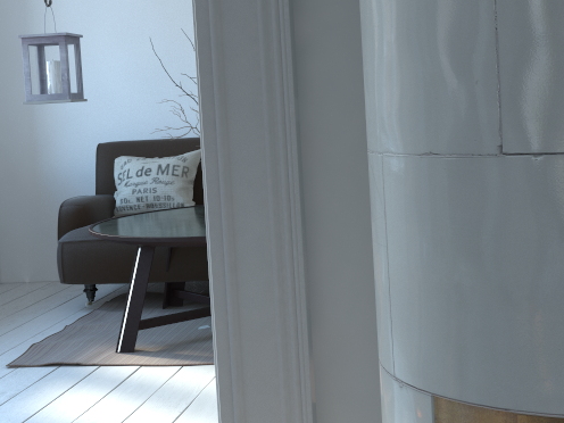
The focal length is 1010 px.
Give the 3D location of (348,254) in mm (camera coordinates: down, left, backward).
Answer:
(78, -123, -1861)

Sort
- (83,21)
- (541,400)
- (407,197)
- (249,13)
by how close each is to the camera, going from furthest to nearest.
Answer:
(83,21) → (249,13) → (407,197) → (541,400)

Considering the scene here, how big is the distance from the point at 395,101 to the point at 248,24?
21.1 inches

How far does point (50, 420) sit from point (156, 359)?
29.2 inches

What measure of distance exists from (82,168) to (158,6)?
42.5 inches

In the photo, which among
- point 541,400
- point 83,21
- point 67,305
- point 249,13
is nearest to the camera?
point 541,400

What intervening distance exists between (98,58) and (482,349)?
5109 millimetres

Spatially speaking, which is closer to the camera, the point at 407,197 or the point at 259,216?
the point at 407,197

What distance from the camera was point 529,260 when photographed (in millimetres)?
1198

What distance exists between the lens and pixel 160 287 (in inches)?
230

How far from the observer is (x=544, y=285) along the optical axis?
1192 millimetres

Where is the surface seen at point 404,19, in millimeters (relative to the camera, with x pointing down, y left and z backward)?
(-250, -159, -1295)

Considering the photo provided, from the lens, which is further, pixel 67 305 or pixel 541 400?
pixel 67 305

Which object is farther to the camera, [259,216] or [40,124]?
[40,124]

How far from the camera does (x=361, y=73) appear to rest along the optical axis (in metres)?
1.82

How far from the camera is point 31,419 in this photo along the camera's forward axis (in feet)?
11.5

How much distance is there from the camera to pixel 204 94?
1.83 m

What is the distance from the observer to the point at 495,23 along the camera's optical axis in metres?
1.18

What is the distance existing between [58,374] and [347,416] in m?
2.41

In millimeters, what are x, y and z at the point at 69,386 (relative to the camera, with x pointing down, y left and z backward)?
(650, 789, -3895)

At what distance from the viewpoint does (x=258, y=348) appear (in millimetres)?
1860

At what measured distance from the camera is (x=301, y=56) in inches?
72.2

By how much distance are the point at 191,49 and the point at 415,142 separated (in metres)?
4.78
